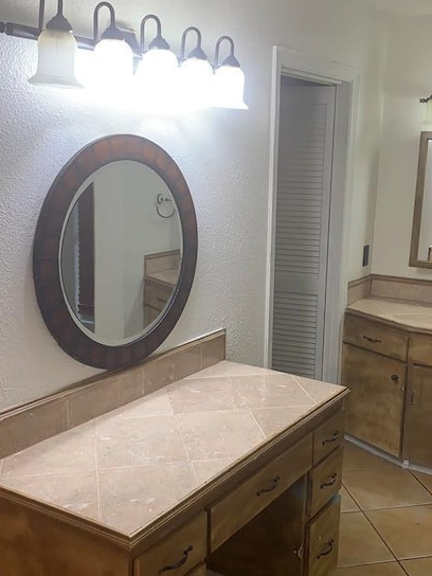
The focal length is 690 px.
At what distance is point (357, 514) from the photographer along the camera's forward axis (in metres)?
3.08

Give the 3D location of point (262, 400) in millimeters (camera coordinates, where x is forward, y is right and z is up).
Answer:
(2262, 152, -371)

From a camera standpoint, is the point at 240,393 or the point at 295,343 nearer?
the point at 240,393

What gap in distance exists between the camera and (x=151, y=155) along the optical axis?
7.24 ft

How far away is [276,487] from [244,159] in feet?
4.14

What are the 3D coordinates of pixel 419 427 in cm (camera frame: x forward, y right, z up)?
(341, 102, -70)

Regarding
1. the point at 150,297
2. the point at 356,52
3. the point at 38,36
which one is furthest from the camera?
the point at 356,52

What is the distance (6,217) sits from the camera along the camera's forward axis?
1796 mm

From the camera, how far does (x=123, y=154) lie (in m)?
2.10

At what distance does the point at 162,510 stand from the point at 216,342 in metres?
1.11

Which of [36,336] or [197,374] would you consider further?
[197,374]

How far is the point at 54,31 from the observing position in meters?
1.69

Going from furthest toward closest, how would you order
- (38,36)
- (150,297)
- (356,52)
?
(356,52) → (150,297) → (38,36)

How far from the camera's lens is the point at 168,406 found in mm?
2214

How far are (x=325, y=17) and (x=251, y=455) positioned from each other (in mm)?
2094

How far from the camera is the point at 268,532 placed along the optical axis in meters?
2.31

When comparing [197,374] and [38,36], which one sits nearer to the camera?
[38,36]

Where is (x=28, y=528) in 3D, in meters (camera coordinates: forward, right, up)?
(1.65, -0.44, -0.57)

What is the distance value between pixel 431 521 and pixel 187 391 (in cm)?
143

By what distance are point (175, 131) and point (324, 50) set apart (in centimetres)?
116

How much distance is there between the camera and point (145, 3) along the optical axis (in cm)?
213

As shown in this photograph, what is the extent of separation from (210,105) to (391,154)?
187 centimetres

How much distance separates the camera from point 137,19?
2111 millimetres
